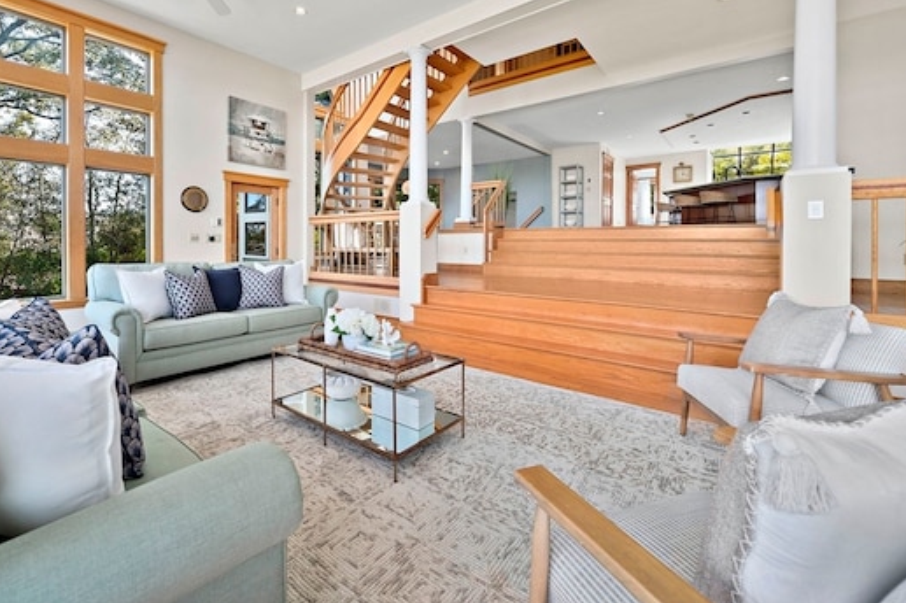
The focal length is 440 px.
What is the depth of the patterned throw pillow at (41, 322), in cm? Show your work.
Edges: (20, 307), (69, 334)
True span ≈ 21.3 cm
Apparent span = √((69 − 20)² + (334 − 307)²) = 56 px
Distance = focal length × true span ÷ apparent span = 440 × 21.3 ÷ 56 = 167.4 cm
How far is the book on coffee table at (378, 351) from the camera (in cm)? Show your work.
Edges: (357, 350), (406, 350)
True span ≈ 26.8 cm
Apparent span = 406 − 357 = 49 px
Distance = focal length × true span ÷ apparent span = 440 × 26.8 ÷ 49 = 240.7 cm
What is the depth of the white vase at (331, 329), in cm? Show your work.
Edges: (333, 306), (331, 346)
True span ≈ 23.8 cm
Apparent span = √((333 − 331)² + (346 − 306)²) = 40 px
Distance = focal length × true span ÷ apparent span = 440 × 23.8 ÷ 40 = 261.8 cm
